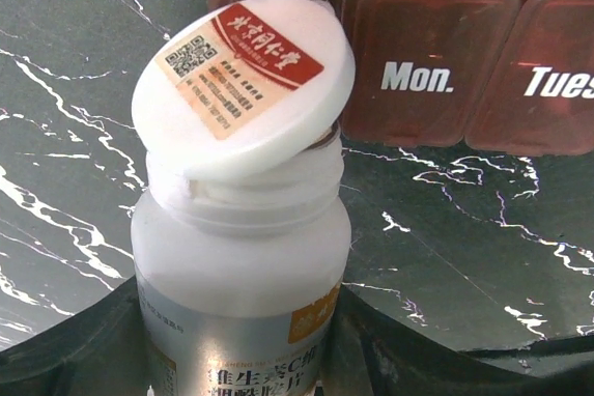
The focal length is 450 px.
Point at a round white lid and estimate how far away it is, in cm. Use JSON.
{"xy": [215, 143], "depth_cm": 7.1}
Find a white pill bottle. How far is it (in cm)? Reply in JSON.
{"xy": [242, 225], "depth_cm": 8.0}
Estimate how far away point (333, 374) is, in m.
0.11
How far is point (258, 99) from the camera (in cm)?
7.3
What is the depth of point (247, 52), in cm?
7.9
